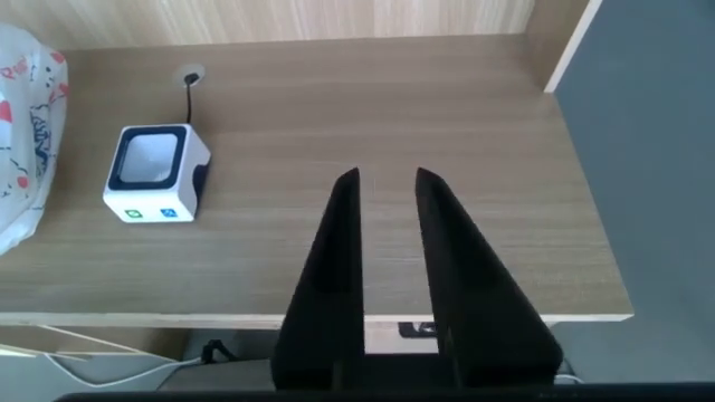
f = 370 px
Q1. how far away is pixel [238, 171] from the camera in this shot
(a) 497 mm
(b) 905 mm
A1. (a) 497 mm

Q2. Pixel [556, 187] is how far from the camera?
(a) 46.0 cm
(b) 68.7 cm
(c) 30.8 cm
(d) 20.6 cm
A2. (a) 46.0 cm

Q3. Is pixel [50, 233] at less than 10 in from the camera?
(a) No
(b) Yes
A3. (a) No

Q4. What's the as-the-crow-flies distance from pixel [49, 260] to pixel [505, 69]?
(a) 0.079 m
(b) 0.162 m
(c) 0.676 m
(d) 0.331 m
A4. (c) 0.676 m

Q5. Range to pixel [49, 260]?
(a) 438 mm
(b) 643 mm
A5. (a) 438 mm

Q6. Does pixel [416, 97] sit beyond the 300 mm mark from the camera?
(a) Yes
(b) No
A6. (a) Yes

